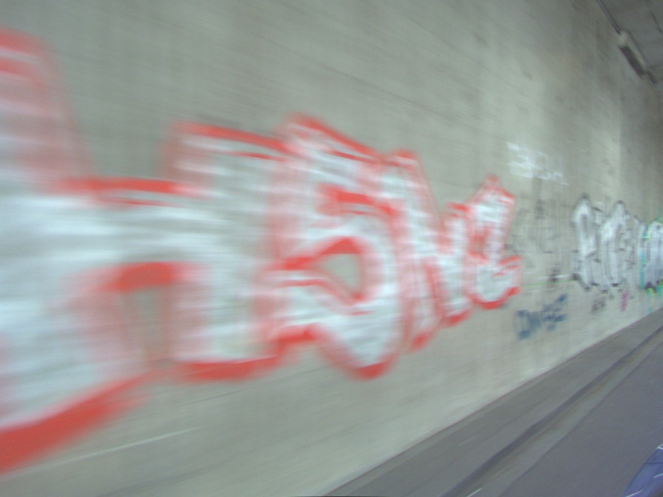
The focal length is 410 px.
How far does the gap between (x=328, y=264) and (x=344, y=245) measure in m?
0.17

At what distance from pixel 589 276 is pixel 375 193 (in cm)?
461

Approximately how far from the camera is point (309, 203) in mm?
2241

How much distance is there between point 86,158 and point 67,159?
0.20 feet

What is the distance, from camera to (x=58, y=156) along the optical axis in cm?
144

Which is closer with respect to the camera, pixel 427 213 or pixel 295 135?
pixel 295 135

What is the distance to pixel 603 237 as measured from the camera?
6.19 m

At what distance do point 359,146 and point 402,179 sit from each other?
45 centimetres

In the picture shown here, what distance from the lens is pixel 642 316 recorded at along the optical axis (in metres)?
8.07

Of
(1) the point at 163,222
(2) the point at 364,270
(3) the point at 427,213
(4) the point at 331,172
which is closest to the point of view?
(1) the point at 163,222

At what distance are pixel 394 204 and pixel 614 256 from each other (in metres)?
5.79

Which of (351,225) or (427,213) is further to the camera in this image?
(427,213)

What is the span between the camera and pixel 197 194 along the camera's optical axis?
176 cm

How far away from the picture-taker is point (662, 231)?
9539 mm

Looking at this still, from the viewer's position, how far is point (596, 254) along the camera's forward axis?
5.96 m

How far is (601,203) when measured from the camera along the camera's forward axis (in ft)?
19.8

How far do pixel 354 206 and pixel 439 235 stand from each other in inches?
36.8

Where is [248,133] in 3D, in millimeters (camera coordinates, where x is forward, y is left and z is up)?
(1956, 396, 525)

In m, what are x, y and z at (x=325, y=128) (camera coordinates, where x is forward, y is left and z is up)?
(2.30, 0.03, 0.65)

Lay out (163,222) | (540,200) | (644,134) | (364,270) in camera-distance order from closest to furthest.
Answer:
(163,222)
(364,270)
(540,200)
(644,134)

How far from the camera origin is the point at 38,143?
1415 mm

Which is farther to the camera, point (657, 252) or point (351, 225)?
point (657, 252)

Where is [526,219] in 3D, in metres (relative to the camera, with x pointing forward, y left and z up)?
(4.21, -2.02, 0.29)
